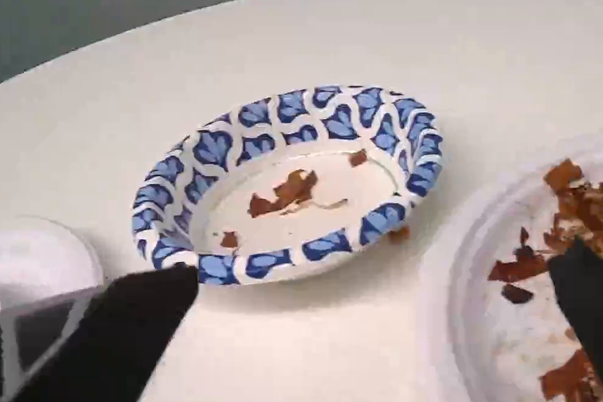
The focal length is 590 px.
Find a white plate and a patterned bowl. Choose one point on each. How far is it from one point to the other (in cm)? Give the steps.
White plate: pixel (490, 348), depth ≈ 25.1 cm
Patterned bowl: pixel (371, 143), depth ≈ 39.1 cm
Difference in the image plane ≈ 9.8 cm
Depth difference = 39.1 − 25.1 = 14.0 cm
Straight-line distance = √(difference in the image plane² + depth difference²) = √(9.8² + 14.0²) = 17.1 cm
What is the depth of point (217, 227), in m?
0.360
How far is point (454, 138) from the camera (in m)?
0.406
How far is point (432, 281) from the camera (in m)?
0.268
